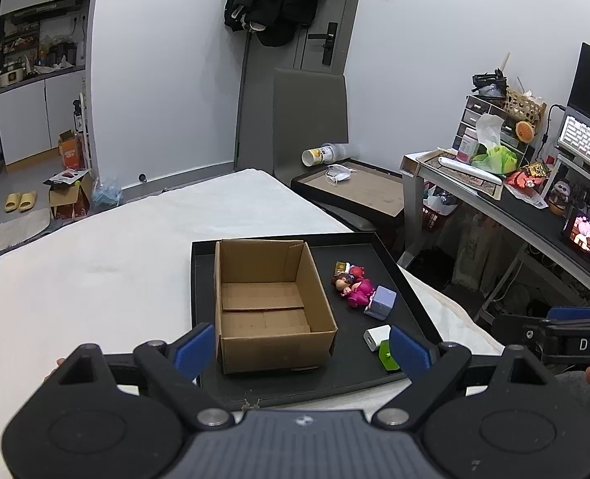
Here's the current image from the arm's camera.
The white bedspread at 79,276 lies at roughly 20.2 inches from the camera.
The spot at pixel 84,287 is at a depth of 19.5 inches.
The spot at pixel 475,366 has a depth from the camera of 3.1 inches.
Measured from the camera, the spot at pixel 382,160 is 46.8 inches away.
